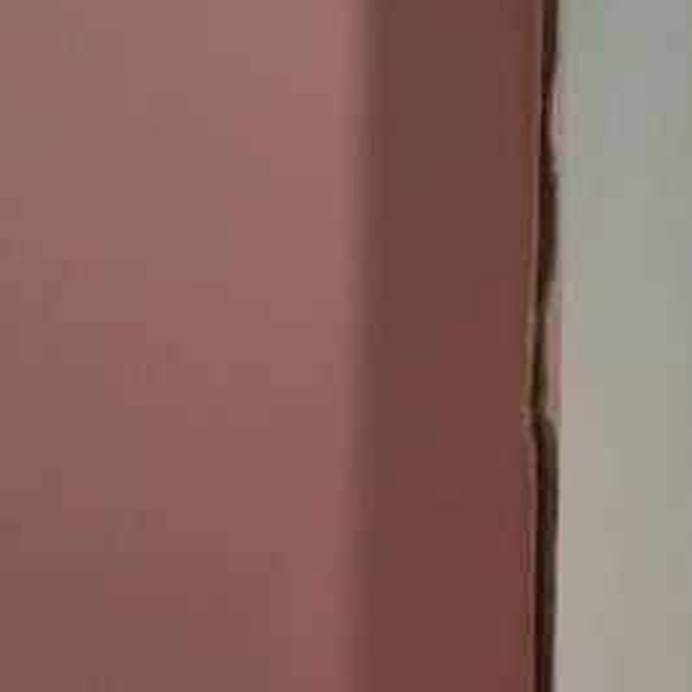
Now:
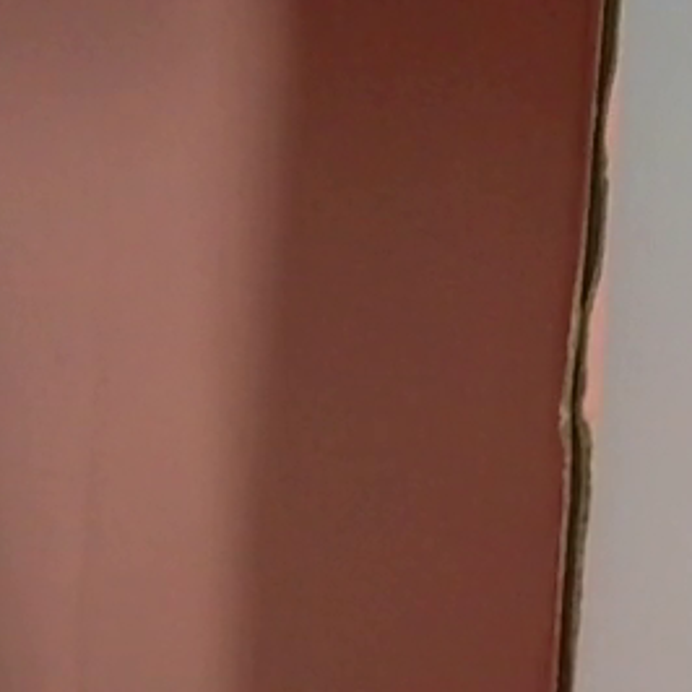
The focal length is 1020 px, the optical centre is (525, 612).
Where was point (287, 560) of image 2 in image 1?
[361, 657]
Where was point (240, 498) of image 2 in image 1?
[332, 618]
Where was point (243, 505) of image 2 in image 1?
[334, 623]
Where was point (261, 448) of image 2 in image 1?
[345, 585]
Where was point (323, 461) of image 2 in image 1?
[383, 590]
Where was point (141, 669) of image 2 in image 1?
out of view
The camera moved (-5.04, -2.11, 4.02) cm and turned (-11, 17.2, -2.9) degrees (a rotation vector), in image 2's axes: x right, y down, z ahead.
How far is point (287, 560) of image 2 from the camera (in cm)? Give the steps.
In image 1: (361, 657)
Lens distortion: small
Corrected for the turn = (361, 657) rotated by (11, -17.2, 2.9) degrees = (18, 435)
Shift in x = 18 - 287 = -269 px
Pixels from centre = 18 - 525 = -507 px
Depth = (focal length * move right - pixels from centre * move ahead) / shift = (1020 * (-5.04) - (-507) * 4.02) / (-269) = (-5140.8 - (-2038.14)) / (-269) = -3102.66 / (-269) = 11.5 cm
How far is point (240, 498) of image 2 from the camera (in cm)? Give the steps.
In image 1: (332, 618)
Lens distortion: small
Corrected for the turn = (332, 618) rotated by (11, -17.2, 2.9) degrees = (-19, 388)
Shift in x = -19 - 240 = -259 px
Pixels from centre = -19 - 525 = -544 px
Depth = (focal length * move right - pixels from centre * move ahead) / shift = (1020 * (-5.04) - (-544) * 4.02) / (-259) = (-5140.8 - (-2186.88)) / (-259) = -2953.92 / (-259) = 11.4 cm
